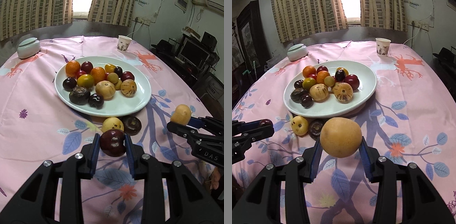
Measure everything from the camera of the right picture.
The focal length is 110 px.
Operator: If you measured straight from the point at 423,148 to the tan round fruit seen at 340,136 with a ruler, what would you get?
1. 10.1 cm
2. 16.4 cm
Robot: 2
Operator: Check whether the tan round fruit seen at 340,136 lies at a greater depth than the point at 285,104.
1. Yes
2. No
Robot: 2
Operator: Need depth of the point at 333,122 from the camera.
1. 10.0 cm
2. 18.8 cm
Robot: 1
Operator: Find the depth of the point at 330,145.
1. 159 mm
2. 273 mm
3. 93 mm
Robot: 3
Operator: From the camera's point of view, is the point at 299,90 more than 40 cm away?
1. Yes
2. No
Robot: 2
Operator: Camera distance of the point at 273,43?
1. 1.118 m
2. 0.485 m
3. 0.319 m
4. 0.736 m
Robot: 1
